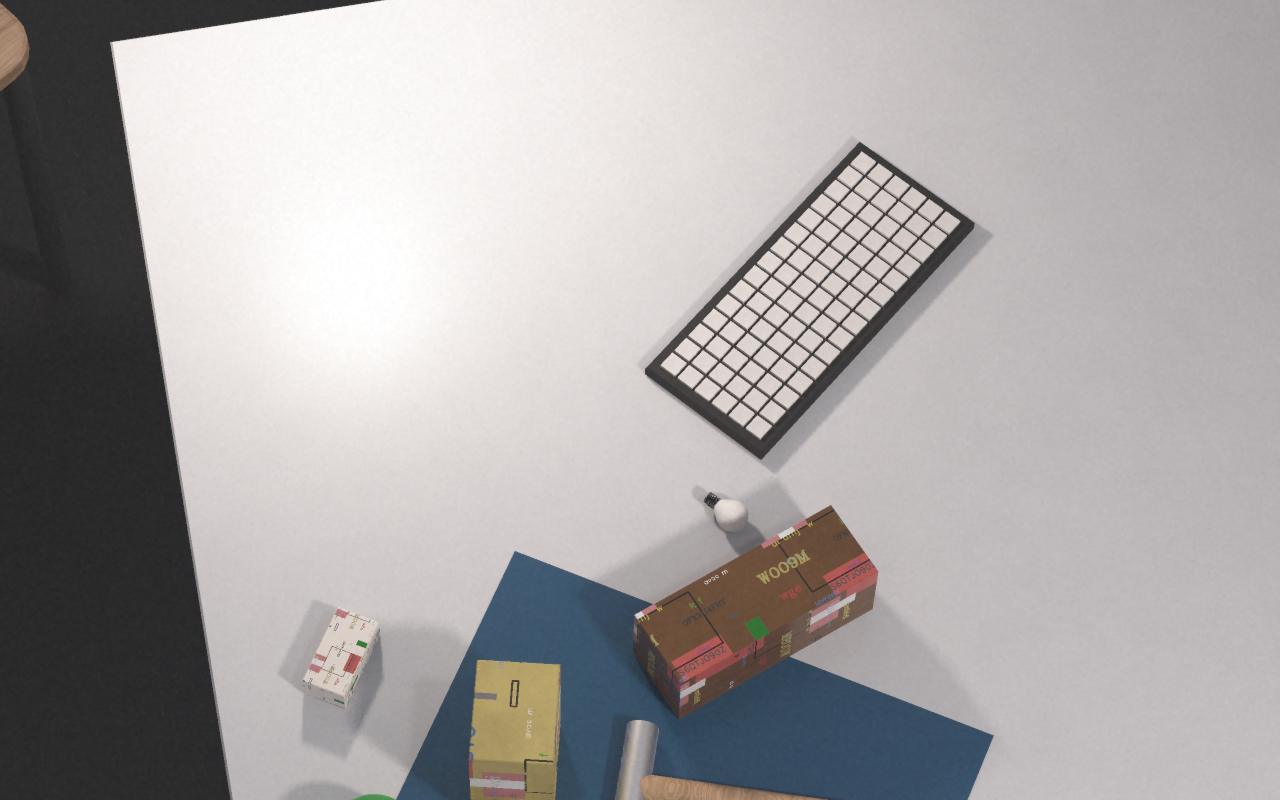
Q1. What's the depth to the bulb at pixel <728, 512>? (in feet) Digits only.
A1. 11.6

Q2. Work out how far the box at pixel <515, 731> is from the camera's viewpoint. (in feet) Digits only.
A2. 10.9

Q3. What is the true 3D distance from the bulb at pixel <728, 512> to the box at pixel <515, 731>? (in feet) Digits only.
A3. 1.0

Q4. distance point <755, 452> and point <1088, 639>
(in feet) Digits only.
A4. 1.1

